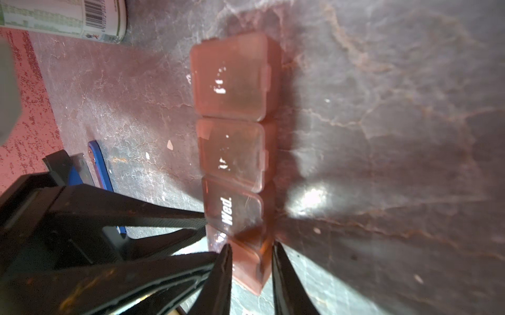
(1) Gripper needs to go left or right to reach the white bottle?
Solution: Left
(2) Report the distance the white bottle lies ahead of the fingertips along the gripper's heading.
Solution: 9.3 cm
